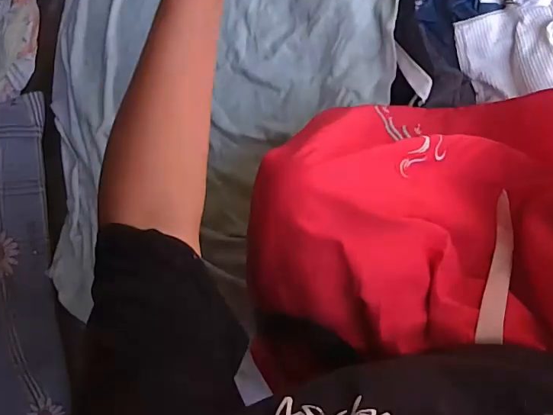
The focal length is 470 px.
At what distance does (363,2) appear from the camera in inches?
37.06

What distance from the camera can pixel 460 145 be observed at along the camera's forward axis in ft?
2.15

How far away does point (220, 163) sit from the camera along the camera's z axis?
1187 millimetres

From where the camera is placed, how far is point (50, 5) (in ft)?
5.33

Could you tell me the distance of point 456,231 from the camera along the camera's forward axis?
1.935ft

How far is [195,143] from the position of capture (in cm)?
41.6

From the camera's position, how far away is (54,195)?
4.883ft

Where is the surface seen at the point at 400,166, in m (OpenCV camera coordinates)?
(0.164, -0.053, 0.603)

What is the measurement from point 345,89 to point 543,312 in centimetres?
65.1

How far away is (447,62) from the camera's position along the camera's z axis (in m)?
0.88

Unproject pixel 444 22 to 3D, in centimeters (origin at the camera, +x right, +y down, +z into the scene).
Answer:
(34.1, -37.9, 86.4)

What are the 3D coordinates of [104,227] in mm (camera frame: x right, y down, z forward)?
(-148, 22, 384)

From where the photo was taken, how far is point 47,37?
1601 millimetres
